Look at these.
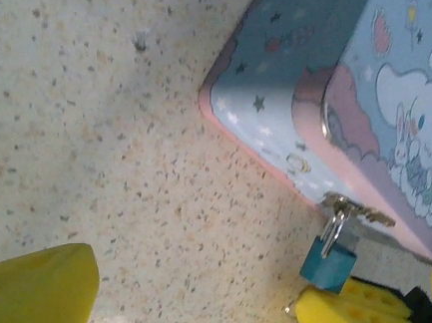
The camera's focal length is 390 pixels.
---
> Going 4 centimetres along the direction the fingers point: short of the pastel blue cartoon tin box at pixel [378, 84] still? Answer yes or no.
Yes
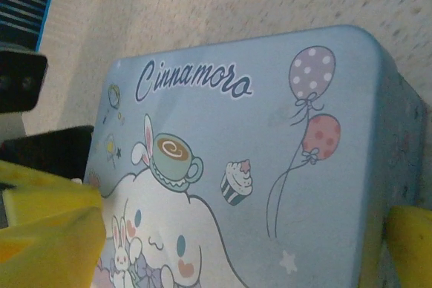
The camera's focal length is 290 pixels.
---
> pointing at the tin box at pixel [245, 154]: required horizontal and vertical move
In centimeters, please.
0.1 right / 1.6 up
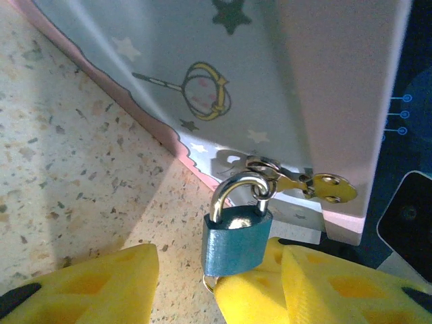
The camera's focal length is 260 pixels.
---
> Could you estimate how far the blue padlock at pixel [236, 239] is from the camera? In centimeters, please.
9.0
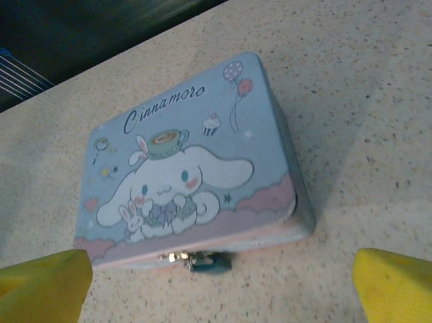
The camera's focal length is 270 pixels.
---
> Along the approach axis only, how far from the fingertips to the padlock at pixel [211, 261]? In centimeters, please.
7.3
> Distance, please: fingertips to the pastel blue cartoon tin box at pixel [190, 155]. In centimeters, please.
9.8
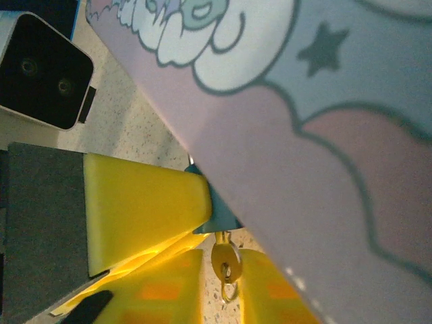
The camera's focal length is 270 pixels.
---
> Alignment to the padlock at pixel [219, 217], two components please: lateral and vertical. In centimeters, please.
0.0 left / 1.7 up
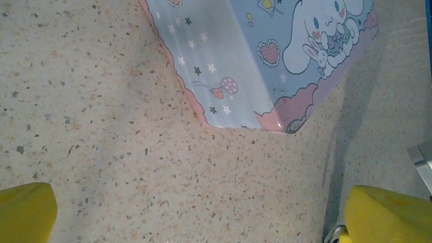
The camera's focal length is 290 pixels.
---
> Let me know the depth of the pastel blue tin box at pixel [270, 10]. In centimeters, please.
16.6
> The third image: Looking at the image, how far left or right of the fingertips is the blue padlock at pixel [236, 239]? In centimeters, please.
0.6 right
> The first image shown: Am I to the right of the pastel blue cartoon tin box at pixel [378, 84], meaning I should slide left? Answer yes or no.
No
